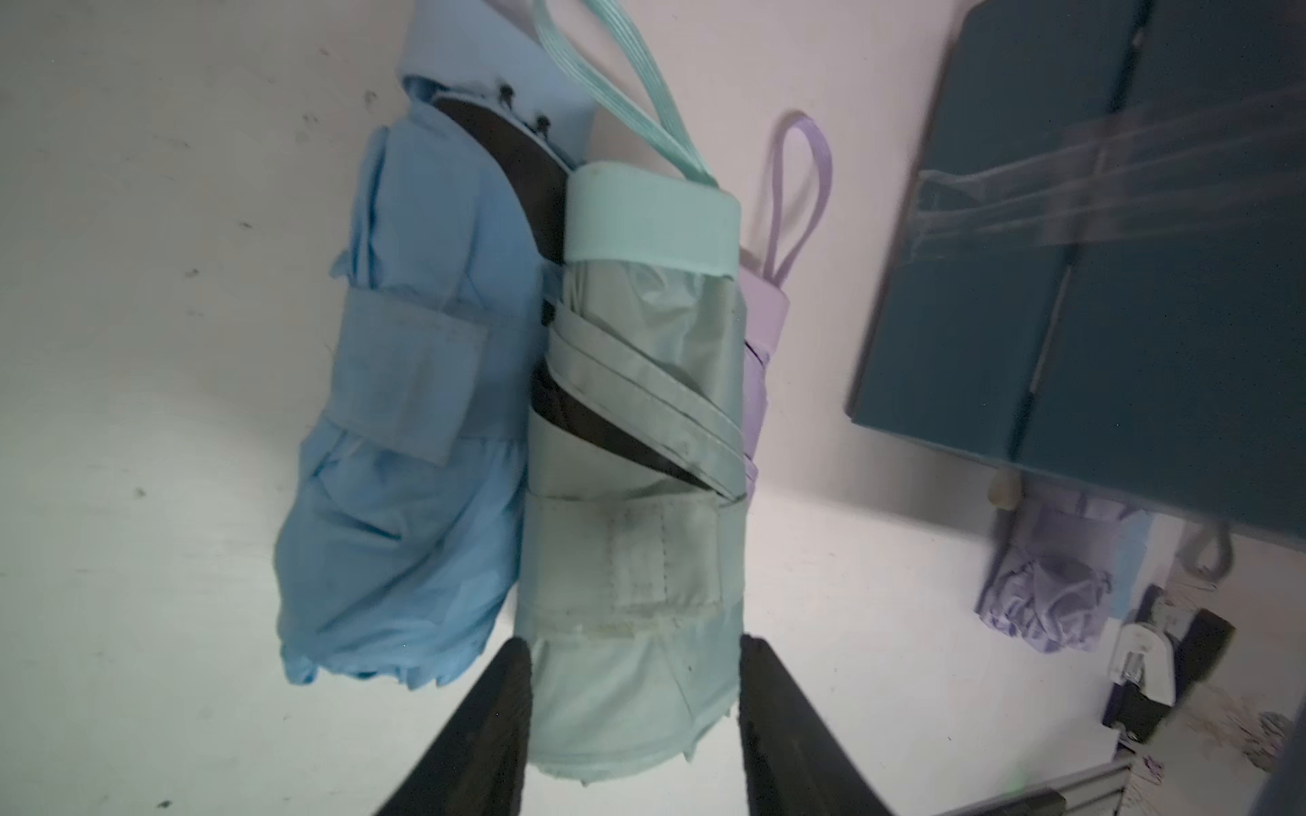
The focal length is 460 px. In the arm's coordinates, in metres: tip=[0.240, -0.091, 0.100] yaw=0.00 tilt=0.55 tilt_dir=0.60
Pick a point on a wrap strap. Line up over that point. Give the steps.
Wrap strap: pixel (637, 558)
Where the gripper would land: (599, 595)
Gap right in the picture ≈ 0.010 m
Gap up in the picture ≈ 0.008 m
Picture right, in the arm's axes = (cos(yaw), sin(yaw)) = (cos(0.00), sin(0.00)) = (1.000, 0.000)
Picture up, in the arm's axes = (-sin(yaw), cos(yaw)) = (0.000, 1.000)
Move = gap right * picture right + gap up * picture up = 0.010 * (1.000, 0.000) + 0.008 * (0.000, 1.000) = (0.010, 0.008) m
Goal = tip + move = (0.240, -0.091) + (0.010, 0.008) = (0.250, -0.083) m
Distance to move = sqrt(0.010^2 + 0.008^2) = 0.013 m
Already lined up (within 0.02 m)? 0.013 < 0.02, so yes
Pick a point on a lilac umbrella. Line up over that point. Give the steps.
Lilac umbrella: pixel (760, 339)
Where the gripper would land: (599, 595)
Gap right in the picture ≈ 0.083 m
Gap up in the picture ≈ 0.059 m
Picture right, in the arm's axes = (cos(yaw), sin(yaw)) = (cos(0.00), sin(0.00)) = (1.000, 0.000)
Picture up, in the arm's axes = (-sin(yaw), cos(yaw)) = (0.000, 1.000)
Move = gap right * picture right + gap up * picture up = 0.083 * (1.000, 0.000) + 0.059 * (0.000, 1.000) = (0.083, 0.059) m
Goal = tip + move = (0.240, -0.091) + (0.083, 0.059) = (0.323, -0.032) m
Distance to move = sqrt(0.083^2 + 0.059^2) = 0.102 m
Already lined up (within 0.02 m)? 0.102 >= 0.02, so no
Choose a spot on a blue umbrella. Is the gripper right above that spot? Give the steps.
Blue umbrella: pixel (417, 423)
Where the gripper would land: (599, 595)
Gap right in the picture ≈ -0.038 m
Gap up in the picture ≈ 0.044 m
Picture right, in the arm's axes = (cos(yaw), sin(yaw)) = (cos(0.00), sin(0.00)) = (1.000, 0.000)
Picture up, in the arm's axes = (-sin(yaw), cos(yaw)) = (0.000, 1.000)
Move = gap right * picture right + gap up * picture up = -0.038 * (1.000, 0.000) + 0.044 * (0.000, 1.000) = (-0.038, 0.044) m
Goal = tip + move = (0.240, -0.091) + (-0.038, 0.044) = (0.202, -0.047) m
Distance to move = sqrt((-0.038)^2 + 0.044^2) = 0.058 m
Lined up (within 0.02 m)? 0.058 >= 0.02, so no
